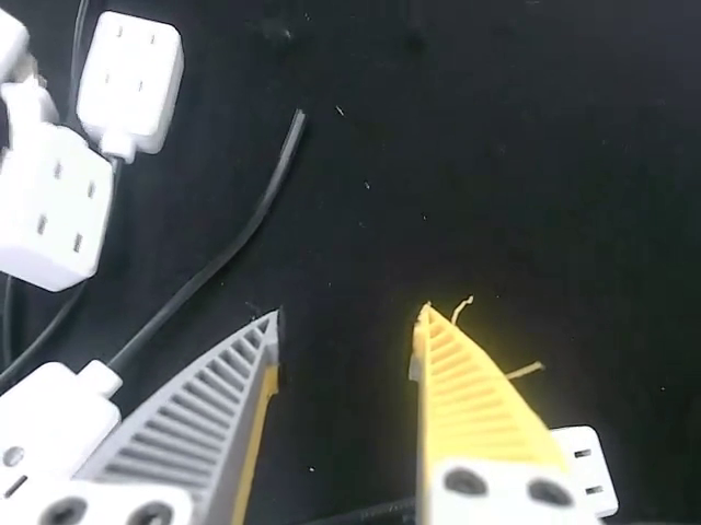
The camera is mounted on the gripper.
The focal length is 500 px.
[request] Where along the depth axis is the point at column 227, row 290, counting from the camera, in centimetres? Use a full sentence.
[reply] The camera sees the point at column 227, row 290 at a depth of 19.2 cm.
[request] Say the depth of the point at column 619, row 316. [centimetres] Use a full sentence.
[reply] The z-distance from the camera to the point at column 619, row 316 is 22.9 cm.
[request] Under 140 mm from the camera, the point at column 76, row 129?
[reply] no
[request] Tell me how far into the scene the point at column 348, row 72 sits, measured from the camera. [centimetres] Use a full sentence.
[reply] Measured from the camera, the point at column 348, row 72 is 25.2 cm away.
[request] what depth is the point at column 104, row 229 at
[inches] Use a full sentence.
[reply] In this image, the depth of the point at column 104, row 229 is roughly 6.9 in.
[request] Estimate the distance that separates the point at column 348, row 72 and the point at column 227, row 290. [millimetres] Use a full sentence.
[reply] A straight line from the point at column 348, row 72 to the point at column 227, row 290 would be 131 mm long.
